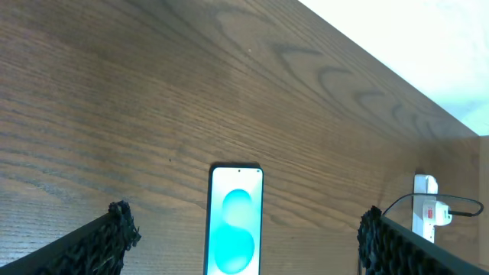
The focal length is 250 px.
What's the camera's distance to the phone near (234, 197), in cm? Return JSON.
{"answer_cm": 30.4}
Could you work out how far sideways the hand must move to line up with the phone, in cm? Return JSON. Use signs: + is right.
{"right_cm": -1.4}
